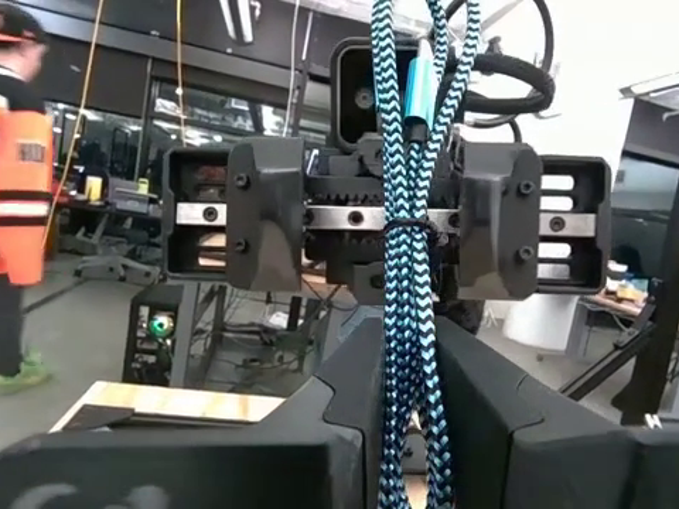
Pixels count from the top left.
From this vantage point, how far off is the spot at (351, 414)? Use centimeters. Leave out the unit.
6.2
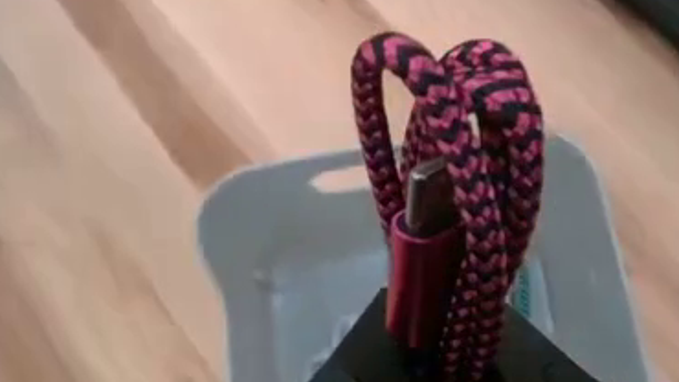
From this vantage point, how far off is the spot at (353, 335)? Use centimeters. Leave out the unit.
8.1
